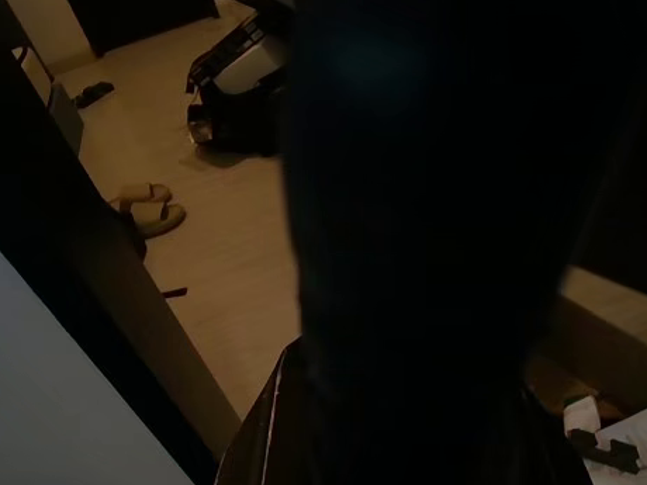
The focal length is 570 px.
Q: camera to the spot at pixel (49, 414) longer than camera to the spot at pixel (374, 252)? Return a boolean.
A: true
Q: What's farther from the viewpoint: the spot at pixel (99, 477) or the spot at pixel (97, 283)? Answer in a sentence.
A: The spot at pixel (99, 477) is the farther one.
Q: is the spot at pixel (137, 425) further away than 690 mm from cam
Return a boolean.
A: false
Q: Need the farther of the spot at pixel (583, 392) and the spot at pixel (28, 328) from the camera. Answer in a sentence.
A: That's the spot at pixel (583, 392).
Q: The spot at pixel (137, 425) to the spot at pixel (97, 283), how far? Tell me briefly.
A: Best guess: 143 mm.
